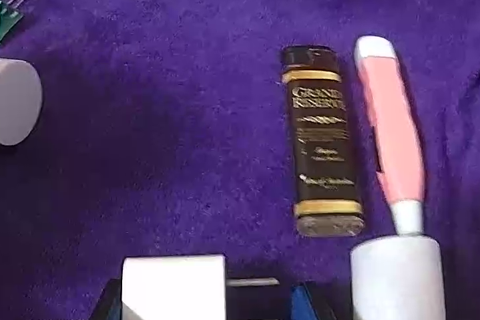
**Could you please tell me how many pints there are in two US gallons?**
There are 16 US pints in two US gallons.

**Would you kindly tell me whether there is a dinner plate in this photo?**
No, there isn't.

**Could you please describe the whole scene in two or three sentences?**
Several items are lying on a purple cloth. A dark, slim item with gold bands and lettering lies near a pink and white stick-shaped object, and a rounded pale object is partly visible at the left edge. White blocky parts, probably belonging to the gripper, reach in from the bottom.

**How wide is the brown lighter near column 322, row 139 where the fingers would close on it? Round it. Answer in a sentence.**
I'd put it at 2 centimetres.

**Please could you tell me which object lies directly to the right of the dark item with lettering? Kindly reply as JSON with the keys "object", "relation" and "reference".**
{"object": "pink and white stick-shaped object", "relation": "next to, on the right of", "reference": "dark item with lettering"}

